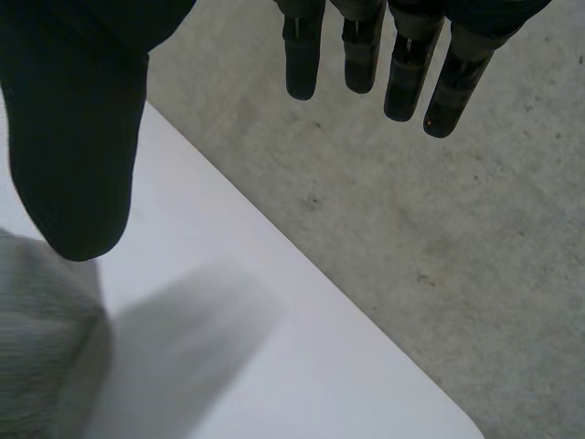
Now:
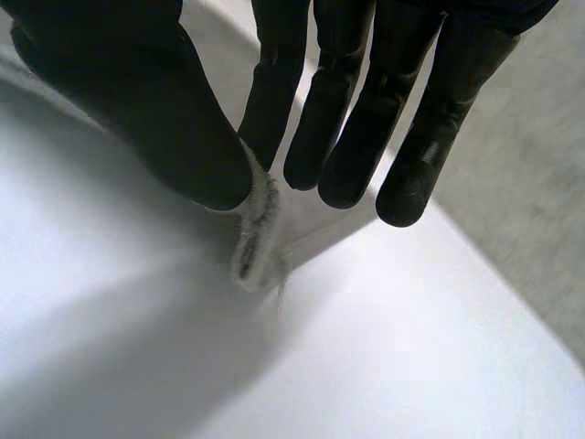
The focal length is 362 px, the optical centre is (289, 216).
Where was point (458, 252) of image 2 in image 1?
[355, 332]
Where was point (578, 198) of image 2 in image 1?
[453, 263]
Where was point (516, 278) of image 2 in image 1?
[411, 346]
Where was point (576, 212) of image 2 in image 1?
[454, 277]
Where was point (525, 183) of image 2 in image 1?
[407, 251]
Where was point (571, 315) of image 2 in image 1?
[463, 376]
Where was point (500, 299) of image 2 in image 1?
[401, 376]
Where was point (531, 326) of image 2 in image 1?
[431, 397]
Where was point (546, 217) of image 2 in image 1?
[429, 283]
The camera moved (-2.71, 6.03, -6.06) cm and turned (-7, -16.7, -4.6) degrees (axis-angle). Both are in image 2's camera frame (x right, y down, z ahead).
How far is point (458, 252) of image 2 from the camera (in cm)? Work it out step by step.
Same point in image 1: (355, 332)
Lens distortion: small
With the camera's turn undone = (355, 332) rotated by (7, 16.7, 4.6) degrees = (460, 303)
Disparity in y = 303 - 252 = 51 px
Pixels from centre = 303 - 216 = 87 px
Depth = (focal length * move down - pixels from centre * move ahead) / disparity = (362 * 6.03 - 87 * (-6.06)) / 51 = (2182.86 - (-527.22)) / 51 = 2710.08 / 51 = 53.1 cm
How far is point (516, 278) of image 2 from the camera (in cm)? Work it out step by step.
Same point in image 1: (411, 346)
Lens distortion: small
With the camera's turn undone = (411, 346) rotated by (7, 16.7, 4.6) degrees = (526, 328)
Disparity in y = 328 - 278 = 50 px
Pixels from centre = 328 - 216 = 112 px
Depth = (focal length * move down - pixels from centre * move ahead) / disparity = (362 * 6.03 - 112 * (-6.06)) / 50 = (2182.86 - (-678.72)) / 50 = 2861.58 / 50 = 57.2 cm
